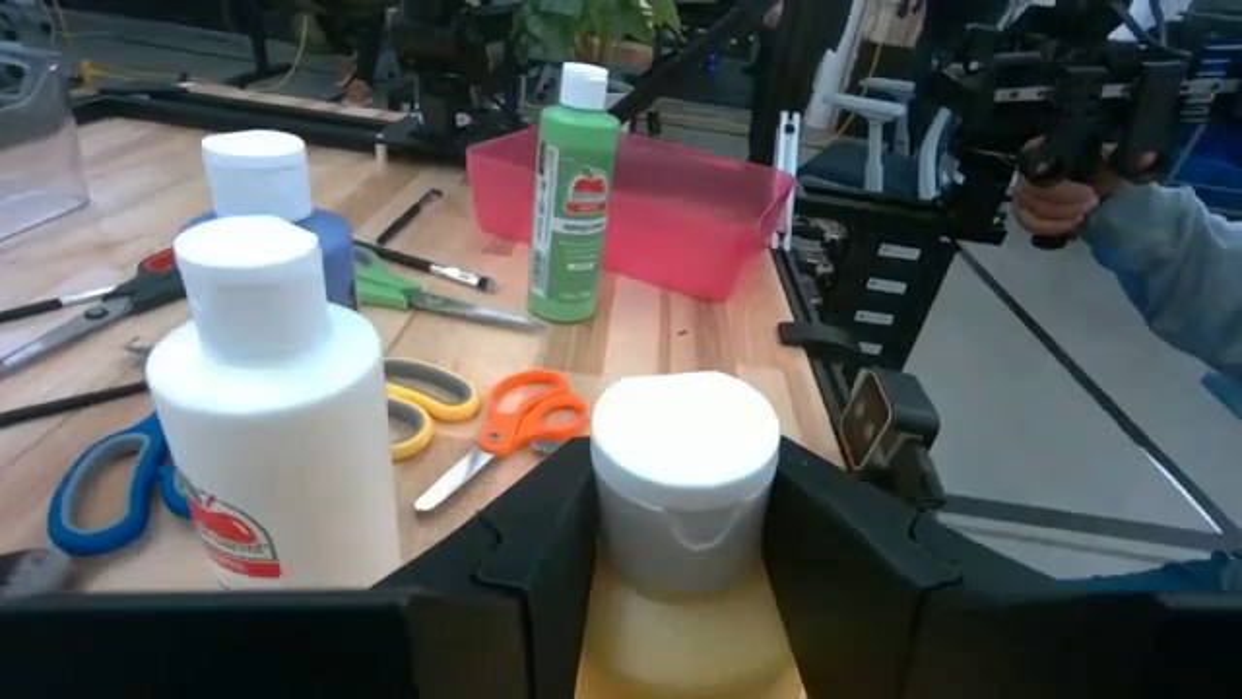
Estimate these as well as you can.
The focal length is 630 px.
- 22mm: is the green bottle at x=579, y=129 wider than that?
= yes
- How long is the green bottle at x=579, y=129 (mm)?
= 163
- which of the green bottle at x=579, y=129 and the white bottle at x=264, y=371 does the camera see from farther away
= green bottle
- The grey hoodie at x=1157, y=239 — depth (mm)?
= 619
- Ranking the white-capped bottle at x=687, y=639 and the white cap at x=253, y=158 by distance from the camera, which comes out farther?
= white cap
